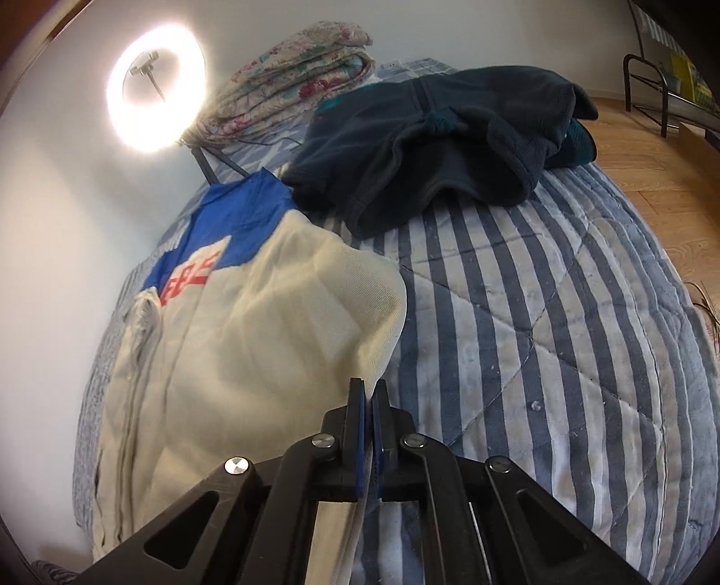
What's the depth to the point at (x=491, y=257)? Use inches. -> 6.6 in
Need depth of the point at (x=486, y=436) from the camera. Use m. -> 0.117 m
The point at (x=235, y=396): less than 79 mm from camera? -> No
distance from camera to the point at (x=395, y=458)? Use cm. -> 7.2 cm
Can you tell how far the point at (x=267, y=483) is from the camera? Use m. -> 0.064 m
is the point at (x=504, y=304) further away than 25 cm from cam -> No
